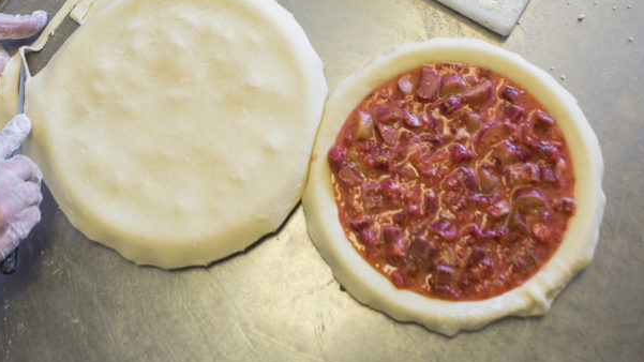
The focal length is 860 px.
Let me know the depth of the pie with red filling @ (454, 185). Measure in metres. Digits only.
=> 0.72
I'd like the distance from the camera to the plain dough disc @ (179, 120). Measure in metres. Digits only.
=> 0.77
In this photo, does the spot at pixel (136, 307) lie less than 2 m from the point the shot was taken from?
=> Yes.
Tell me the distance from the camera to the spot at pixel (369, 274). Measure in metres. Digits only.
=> 0.72
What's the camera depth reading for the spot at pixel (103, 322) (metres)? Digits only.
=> 0.75
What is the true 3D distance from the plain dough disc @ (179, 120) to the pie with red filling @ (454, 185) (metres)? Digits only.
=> 0.25
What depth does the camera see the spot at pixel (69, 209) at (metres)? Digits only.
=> 0.77
